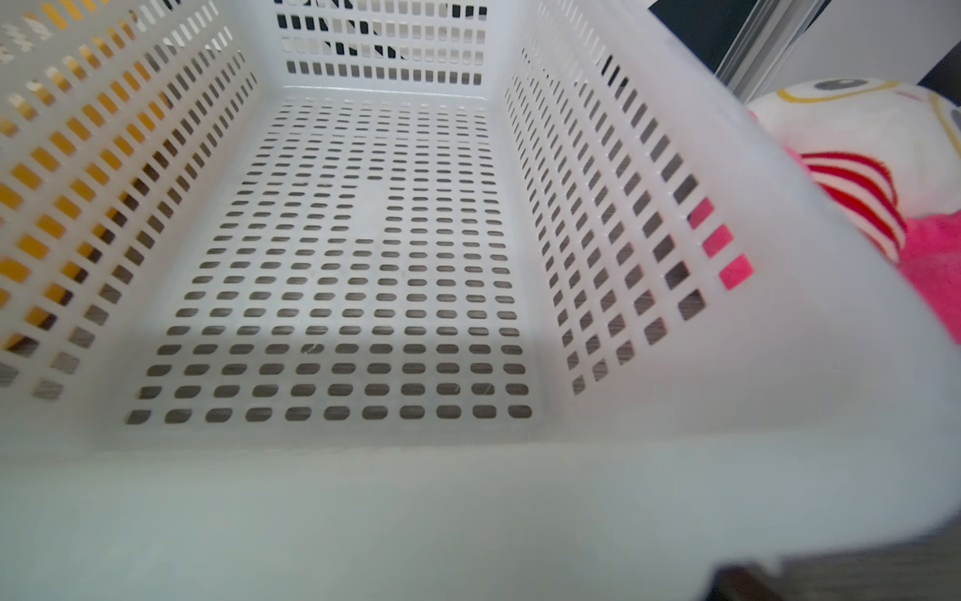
> What's the along-axis gap between the gripper tips and the white basket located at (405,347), in millimeters? Number only.
76
> What's the horizontal offset of the white basket from the tool tip in this view, in millimeters?
left 29
